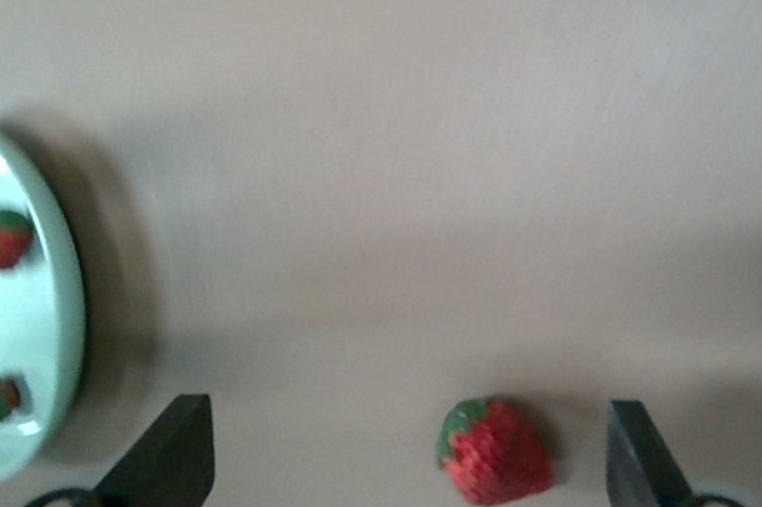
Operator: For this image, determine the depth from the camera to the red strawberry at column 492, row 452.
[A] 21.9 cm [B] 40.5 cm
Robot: A
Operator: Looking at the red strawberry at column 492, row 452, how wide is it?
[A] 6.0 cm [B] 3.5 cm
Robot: B
